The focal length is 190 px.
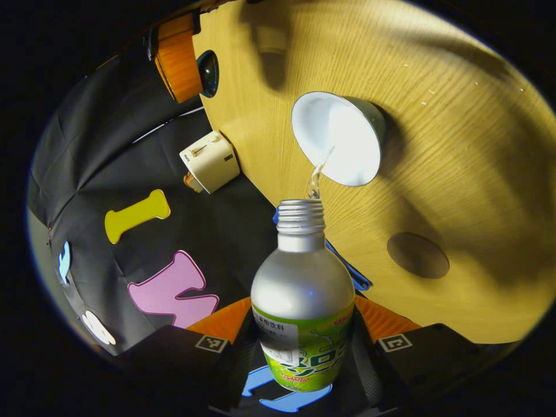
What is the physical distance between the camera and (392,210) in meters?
0.196

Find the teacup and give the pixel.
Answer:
(338, 139)

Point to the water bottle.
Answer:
(303, 301)

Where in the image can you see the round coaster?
(418, 255)

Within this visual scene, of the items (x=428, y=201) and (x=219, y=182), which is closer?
(x=428, y=201)

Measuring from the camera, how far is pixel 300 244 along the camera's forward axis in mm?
90

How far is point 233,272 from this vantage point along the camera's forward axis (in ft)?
1.684

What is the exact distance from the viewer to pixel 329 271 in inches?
3.37

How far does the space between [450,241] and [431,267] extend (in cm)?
8.0

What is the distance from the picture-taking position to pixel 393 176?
0.164 meters

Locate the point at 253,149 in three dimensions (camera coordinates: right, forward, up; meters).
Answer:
(-0.069, 0.473, 0.178)

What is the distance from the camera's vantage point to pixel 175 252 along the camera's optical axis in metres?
0.520

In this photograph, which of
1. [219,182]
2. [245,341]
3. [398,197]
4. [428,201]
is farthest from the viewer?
[219,182]

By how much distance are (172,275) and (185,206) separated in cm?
28.3

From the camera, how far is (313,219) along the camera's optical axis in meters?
0.091

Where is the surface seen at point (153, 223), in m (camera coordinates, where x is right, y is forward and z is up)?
(-0.460, 0.566, -0.059)

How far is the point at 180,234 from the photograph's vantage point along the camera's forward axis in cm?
56.0

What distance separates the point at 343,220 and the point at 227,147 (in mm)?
466

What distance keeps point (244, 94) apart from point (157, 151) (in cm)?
65.9
